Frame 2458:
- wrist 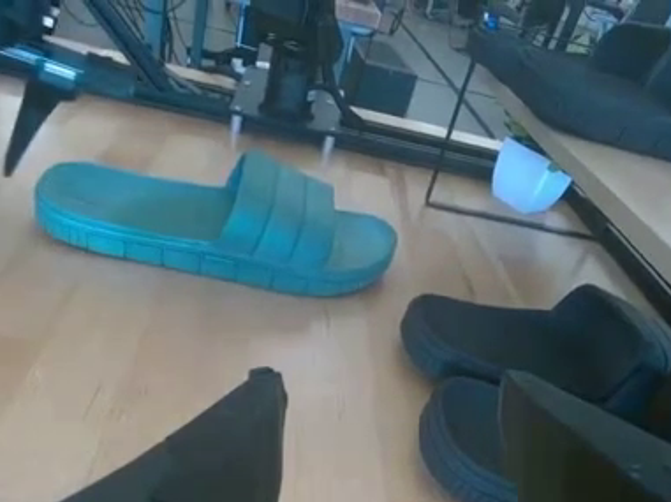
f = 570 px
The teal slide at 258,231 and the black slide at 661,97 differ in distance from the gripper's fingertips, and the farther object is the black slide.
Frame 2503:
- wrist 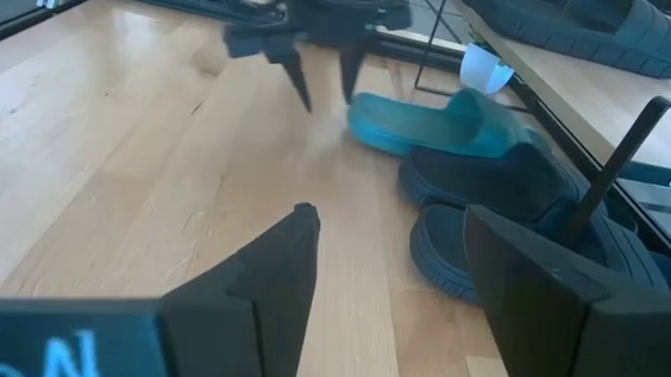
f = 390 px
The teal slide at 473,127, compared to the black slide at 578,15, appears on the left side in the image.
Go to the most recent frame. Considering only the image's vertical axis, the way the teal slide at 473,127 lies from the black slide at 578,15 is down.
